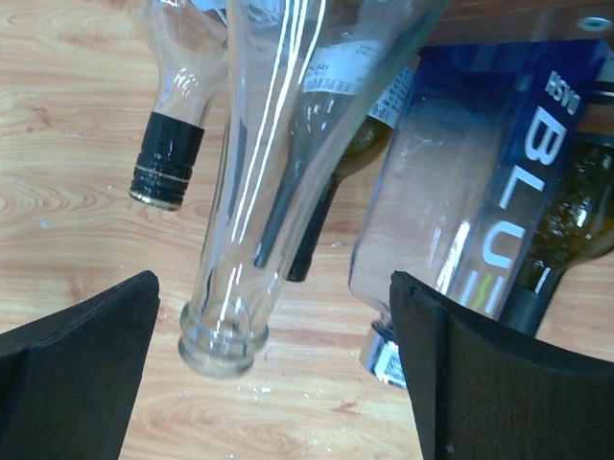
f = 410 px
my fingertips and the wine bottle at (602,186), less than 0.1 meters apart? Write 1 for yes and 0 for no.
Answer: 0
